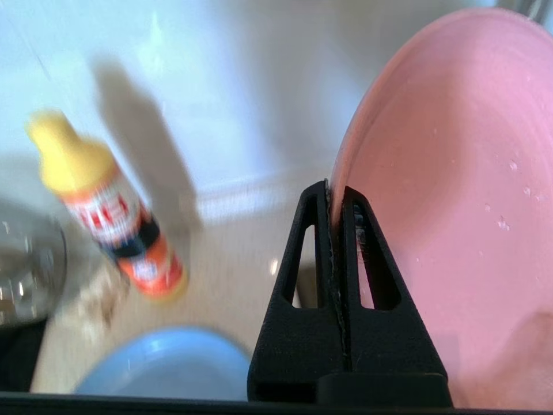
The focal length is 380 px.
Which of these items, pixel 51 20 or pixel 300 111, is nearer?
pixel 51 20

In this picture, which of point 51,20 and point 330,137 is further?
point 330,137

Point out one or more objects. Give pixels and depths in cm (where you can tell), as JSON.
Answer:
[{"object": "pink plate", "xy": [493, 214]}, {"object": "grey-blue plate", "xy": [165, 363], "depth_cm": 39.0}, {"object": "yellow-capped bottle", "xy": [108, 207], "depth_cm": 32.2}]

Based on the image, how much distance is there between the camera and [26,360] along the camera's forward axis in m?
0.417

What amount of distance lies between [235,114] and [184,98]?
2.28 inches

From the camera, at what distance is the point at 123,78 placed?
0.376 meters

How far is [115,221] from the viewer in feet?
1.086

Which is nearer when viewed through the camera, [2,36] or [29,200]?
[2,36]

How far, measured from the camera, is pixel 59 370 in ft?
1.323

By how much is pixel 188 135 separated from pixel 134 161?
0.072 meters

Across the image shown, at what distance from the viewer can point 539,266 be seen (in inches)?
8.31

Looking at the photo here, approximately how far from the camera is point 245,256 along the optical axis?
45.8 cm

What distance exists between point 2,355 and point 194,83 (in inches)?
14.36

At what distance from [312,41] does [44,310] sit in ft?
1.383

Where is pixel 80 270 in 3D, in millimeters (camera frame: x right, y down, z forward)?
(-241, 77, 474)

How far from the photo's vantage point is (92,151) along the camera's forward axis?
307mm

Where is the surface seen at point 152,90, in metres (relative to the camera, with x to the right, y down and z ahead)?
(-0.125, -0.120, 0.390)

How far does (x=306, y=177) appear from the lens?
496mm
